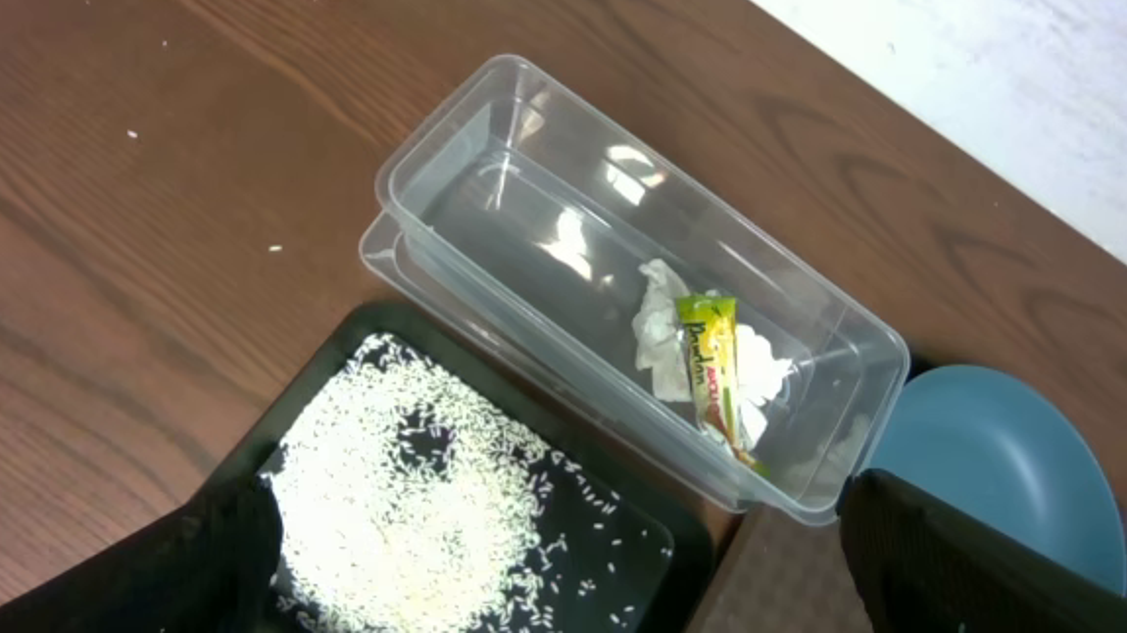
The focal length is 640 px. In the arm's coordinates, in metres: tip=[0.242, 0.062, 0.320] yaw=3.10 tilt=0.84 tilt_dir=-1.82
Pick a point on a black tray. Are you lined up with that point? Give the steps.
Black tray: pixel (657, 583)
Going straight down, the gripper lands at: (428, 517)
Error right in the image ≈ 0.149 m
Error up in the image ≈ -0.038 m
Image right, in the arm's axes = (cos(yaw), sin(yaw)) = (cos(3.10), sin(3.10)) = (-0.999, 0.042)
Image up, in the arm's axes = (-sin(yaw), cos(yaw)) = (-0.042, -0.999)
Move = error right × image right + error up × image up = 0.149 × (-0.999, 0.042) + (-0.038) × (-0.042, -0.999) = (-0.147, 0.044) m
Goal = tip + move = (0.242, 0.062) + (-0.147, 0.044) = (0.095, 0.106) m
Length of the move = √((-0.147)² + 0.044²) = 0.153 m
Lined up (within 0.02 m)? 0.153 ≥ 0.02, so no
